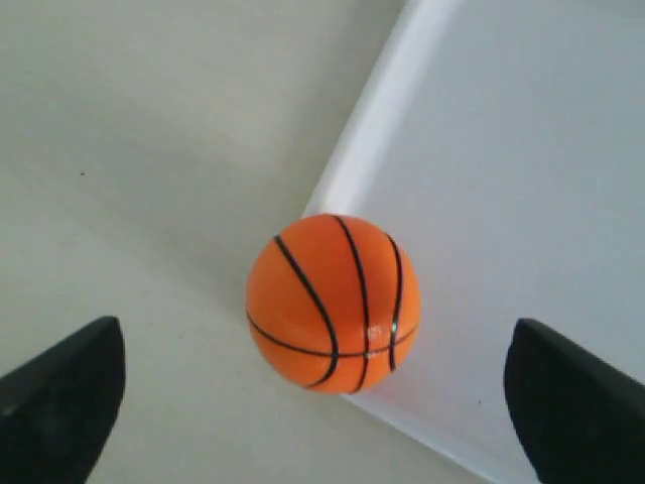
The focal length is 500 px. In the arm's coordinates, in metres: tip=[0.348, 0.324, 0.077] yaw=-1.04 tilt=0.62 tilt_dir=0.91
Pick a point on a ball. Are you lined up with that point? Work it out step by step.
Ball: pixel (333, 304)
Going straight down, the gripper lands at: (337, 350)
Offset right in the image: about 0.000 m
Offset up in the image: about 0.013 m
Image right, in the arm's axes = (cos(yaw), sin(yaw)) = (cos(-1.04), sin(-1.04)) = (0.506, -0.862)
Image up, in the arm's axes = (-sin(yaw), cos(yaw)) = (0.862, 0.506)
Move = offset right * image right + offset up * image up = 0.000 * (0.506, -0.862) + 0.013 * (0.862, 0.506) = (0.011, 0.007) m
Goal = tip + move = (0.348, 0.324) + (0.011, 0.007) = (0.359, 0.331) m
Length of the move = sqrt(0.011^2 + 0.007^2) = 0.013 m
Lined up (within 0.02 m)? 0.013 < 0.02, so yes
